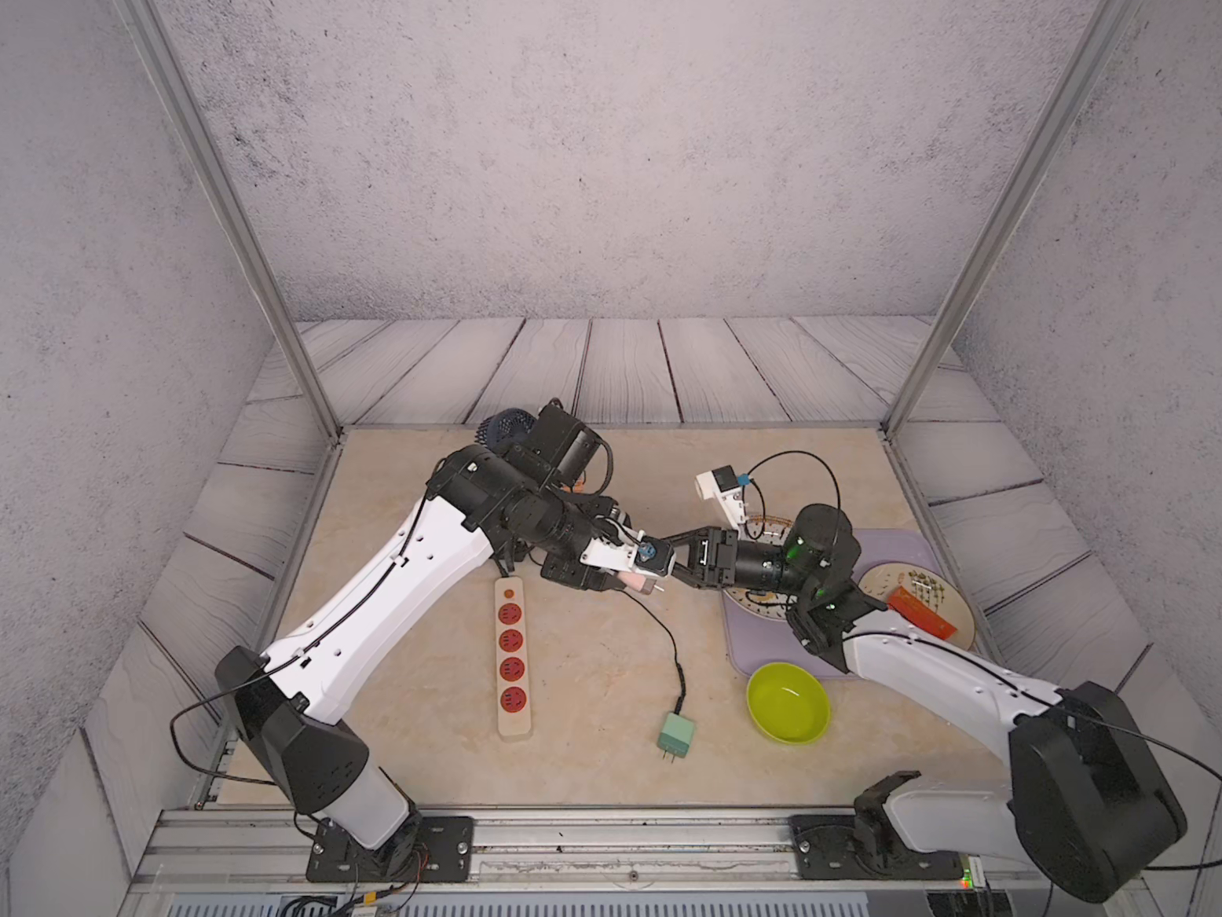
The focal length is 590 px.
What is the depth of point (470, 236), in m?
0.961
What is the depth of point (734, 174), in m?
0.889
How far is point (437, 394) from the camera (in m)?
1.208
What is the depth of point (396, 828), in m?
0.635
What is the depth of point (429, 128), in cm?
84.2
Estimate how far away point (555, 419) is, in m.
0.551
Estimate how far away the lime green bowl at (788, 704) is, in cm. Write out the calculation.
Edges: (755, 677), (822, 731)
Actual span: about 11.5 cm
Apparent span = sqrt((822 - 755)^2 + (731 - 677)^2) = 86 px
Depth = focal length * actual span / apparent span = 590 * 11.5 / 86 = 78.9 cm
